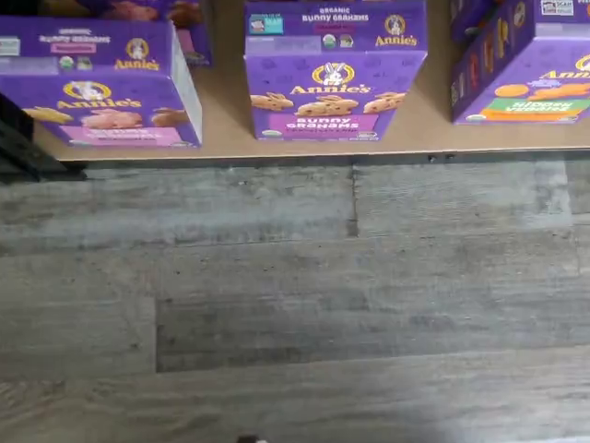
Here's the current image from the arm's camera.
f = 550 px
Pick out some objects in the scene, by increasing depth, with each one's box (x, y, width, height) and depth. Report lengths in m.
- purple cracker box: [0, 16, 202, 132]; 0.419 m
- purple cracker box: [244, 0, 184, 140]; 0.440 m
- purple cracker box: [451, 0, 139, 125]; 0.466 m

